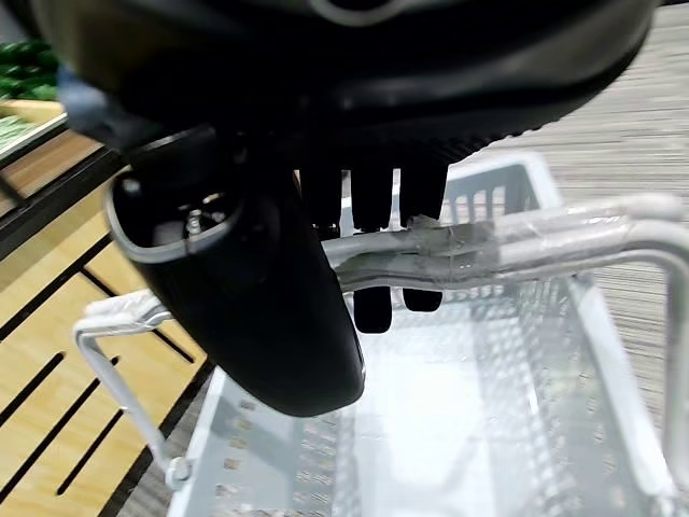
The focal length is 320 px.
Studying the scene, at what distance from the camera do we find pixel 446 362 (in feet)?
1.27

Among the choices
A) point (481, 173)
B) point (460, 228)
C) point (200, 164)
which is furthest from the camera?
point (481, 173)

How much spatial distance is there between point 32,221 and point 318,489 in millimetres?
599

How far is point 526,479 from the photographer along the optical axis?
0.29 metres

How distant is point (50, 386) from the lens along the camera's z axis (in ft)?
1.86

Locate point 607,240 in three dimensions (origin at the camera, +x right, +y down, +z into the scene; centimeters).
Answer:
(6.7, -0.7, 8.3)

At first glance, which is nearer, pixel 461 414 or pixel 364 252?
pixel 364 252

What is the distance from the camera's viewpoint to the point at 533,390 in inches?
12.89

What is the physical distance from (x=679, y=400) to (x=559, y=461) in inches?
8.78

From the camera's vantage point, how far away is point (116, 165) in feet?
2.10

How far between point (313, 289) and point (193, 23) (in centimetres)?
4.9

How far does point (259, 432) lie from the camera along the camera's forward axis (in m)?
0.32

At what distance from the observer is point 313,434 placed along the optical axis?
369mm

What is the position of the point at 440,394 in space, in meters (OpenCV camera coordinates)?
(0.111, 0.143, 0.371)

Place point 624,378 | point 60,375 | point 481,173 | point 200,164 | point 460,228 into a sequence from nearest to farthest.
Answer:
point 200,164 < point 460,228 < point 624,378 < point 481,173 < point 60,375

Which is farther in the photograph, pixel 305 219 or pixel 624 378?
pixel 624 378

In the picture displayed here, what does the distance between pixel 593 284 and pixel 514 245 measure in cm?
18.0

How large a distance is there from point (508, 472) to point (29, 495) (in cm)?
75.7

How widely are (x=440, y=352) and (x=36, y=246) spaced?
0.65 metres

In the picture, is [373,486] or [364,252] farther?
[373,486]

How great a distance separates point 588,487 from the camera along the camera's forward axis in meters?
0.23

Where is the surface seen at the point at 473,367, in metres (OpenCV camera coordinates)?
(0.148, 0.113, 0.374)

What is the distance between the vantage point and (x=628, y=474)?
158mm
